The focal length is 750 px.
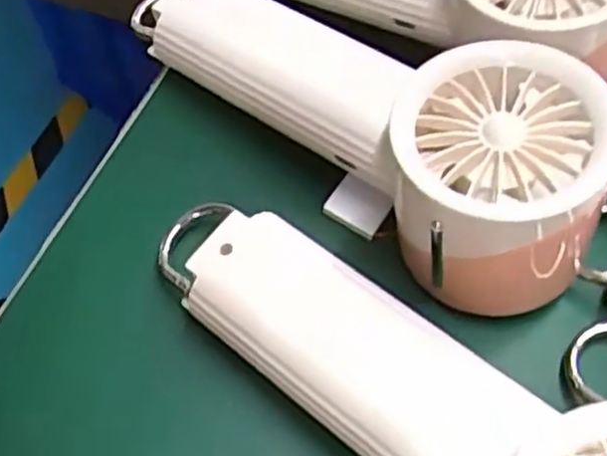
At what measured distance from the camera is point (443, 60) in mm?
226

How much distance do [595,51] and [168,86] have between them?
0.155 metres

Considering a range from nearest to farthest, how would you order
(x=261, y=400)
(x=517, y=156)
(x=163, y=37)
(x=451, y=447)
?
(x=451, y=447) < (x=517, y=156) < (x=261, y=400) < (x=163, y=37)

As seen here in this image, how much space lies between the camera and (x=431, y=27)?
10.62 inches

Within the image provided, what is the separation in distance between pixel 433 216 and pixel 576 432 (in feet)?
0.214

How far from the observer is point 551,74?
218mm

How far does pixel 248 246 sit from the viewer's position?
9.08 inches

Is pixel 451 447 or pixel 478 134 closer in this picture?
pixel 451 447

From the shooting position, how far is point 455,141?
21.3cm

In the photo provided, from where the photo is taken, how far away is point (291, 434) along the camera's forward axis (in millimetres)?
249

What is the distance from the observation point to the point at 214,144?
0.284 meters

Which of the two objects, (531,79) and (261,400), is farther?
(261,400)

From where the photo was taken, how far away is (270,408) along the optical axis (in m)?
0.249

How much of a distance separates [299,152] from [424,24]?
0.216ft

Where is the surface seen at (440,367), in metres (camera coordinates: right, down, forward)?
(0.037, 0.038, 0.206)

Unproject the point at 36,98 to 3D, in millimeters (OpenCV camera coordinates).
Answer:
(-423, -206, 1195)

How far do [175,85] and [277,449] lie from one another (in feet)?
0.461

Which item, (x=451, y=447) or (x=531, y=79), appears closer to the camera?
(x=451, y=447)

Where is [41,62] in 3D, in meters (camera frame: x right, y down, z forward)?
(-0.396, -0.251, 1.138)

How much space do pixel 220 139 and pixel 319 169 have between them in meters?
0.043

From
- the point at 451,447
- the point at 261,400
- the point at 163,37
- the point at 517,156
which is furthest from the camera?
the point at 163,37

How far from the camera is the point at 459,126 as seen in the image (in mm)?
214
